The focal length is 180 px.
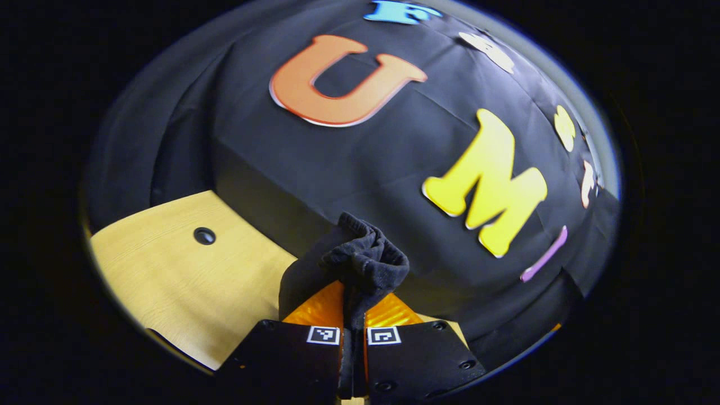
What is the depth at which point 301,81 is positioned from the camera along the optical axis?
0.291 metres

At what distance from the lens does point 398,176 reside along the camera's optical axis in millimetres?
355

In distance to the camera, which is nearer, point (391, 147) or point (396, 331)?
point (396, 331)

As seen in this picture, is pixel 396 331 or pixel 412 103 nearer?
pixel 396 331

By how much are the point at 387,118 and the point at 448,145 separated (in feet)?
0.476

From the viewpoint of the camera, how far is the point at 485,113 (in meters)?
0.296

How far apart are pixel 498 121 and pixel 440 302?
639 mm

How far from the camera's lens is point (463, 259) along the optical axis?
417 millimetres

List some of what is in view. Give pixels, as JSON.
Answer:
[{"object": "dark denim jeans", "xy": [360, 264]}]

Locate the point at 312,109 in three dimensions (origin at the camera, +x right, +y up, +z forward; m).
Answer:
(-0.093, 0.226, 0.313)

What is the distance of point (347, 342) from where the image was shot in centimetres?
6.5

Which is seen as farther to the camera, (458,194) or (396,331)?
(458,194)

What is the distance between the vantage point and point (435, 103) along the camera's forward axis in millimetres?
302

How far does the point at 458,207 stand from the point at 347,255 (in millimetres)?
357

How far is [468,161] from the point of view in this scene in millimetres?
337

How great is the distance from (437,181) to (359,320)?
0.350m

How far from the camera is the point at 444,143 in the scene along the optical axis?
32.8 centimetres

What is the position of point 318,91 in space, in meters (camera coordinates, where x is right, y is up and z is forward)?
(-0.082, 0.274, 0.300)
